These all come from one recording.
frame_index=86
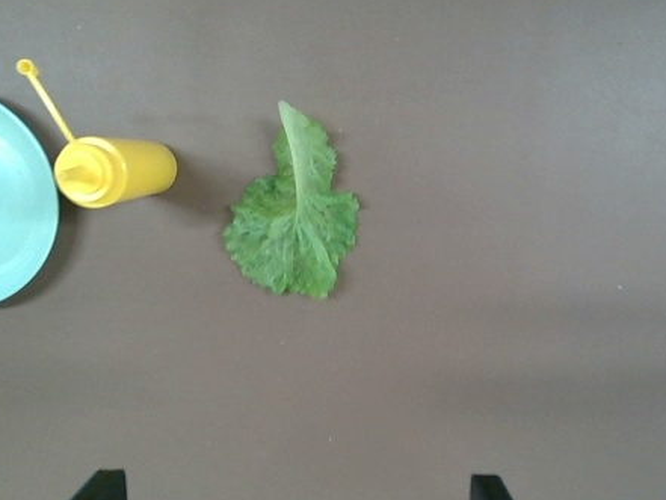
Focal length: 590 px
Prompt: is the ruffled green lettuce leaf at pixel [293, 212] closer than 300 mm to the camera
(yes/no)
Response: no

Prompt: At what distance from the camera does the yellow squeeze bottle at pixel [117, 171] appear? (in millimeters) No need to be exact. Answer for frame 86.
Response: 398

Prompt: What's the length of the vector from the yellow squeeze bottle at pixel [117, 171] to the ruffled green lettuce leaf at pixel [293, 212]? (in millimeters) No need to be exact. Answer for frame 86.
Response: 167

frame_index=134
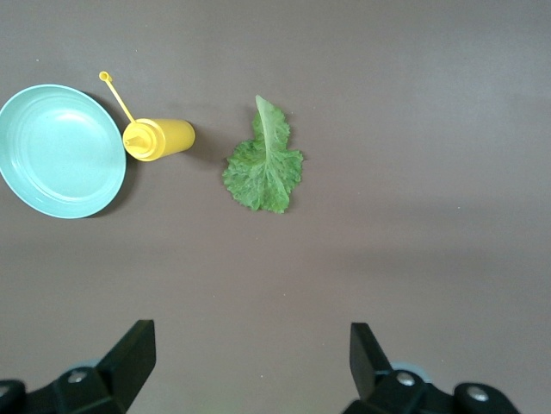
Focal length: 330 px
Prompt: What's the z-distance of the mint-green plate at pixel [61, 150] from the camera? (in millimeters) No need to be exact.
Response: 510

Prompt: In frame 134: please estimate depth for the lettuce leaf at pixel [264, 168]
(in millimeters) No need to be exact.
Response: 499

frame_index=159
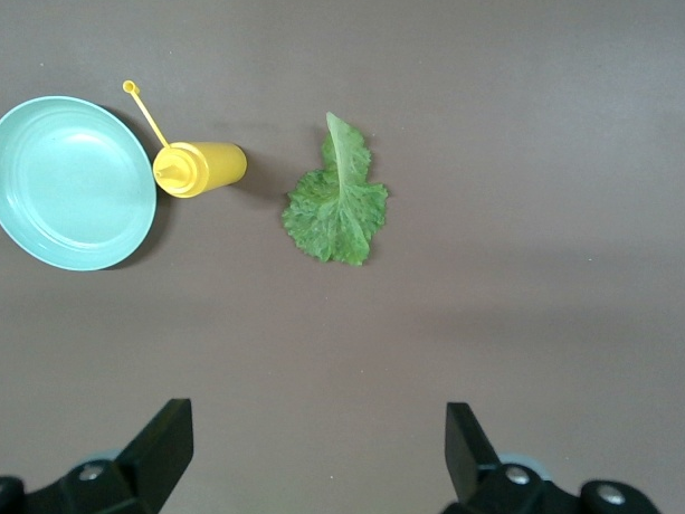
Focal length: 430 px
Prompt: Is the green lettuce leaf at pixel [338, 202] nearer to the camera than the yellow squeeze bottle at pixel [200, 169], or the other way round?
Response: yellow squeeze bottle

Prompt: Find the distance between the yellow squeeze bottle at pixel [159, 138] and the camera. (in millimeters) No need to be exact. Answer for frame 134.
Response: 372

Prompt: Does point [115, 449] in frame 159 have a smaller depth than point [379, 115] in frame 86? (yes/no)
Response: no

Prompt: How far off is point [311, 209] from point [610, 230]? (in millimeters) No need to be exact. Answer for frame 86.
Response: 279

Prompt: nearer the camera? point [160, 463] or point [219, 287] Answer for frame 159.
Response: point [160, 463]

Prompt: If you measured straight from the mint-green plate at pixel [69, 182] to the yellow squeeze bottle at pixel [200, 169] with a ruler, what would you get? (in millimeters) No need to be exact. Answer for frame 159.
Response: 246

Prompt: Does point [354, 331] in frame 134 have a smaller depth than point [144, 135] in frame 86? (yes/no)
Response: yes

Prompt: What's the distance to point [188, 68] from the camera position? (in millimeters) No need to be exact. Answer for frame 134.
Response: 484

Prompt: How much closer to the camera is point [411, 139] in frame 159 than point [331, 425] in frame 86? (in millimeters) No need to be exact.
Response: 78

